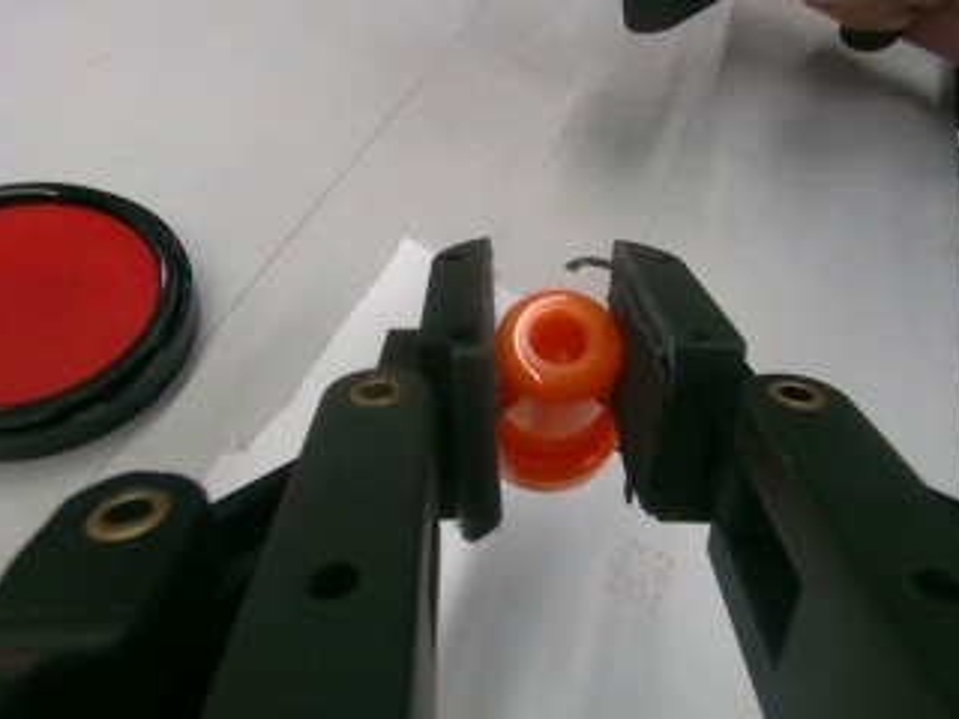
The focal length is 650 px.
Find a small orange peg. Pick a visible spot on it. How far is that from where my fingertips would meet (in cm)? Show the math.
Where the fingertips would meet: at (535, 331), depth ≈ 10.8 cm
Small orange peg: at (555, 331), depth ≈ 9.8 cm
Forward = object depth - fingertip depth = 9.8 - 10.8 = -1.0 cm
Right of the fingertips ≈ 0.3 cm
Down from the fingertips ≈ 0.0 cm
Total distance = √(forward² + right² + down²) = √((-1.0)² + 0.3² + 0.0²) = 1.0 cm
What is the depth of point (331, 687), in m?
0.04
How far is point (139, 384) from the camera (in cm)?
14.1
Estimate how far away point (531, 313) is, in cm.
9.7
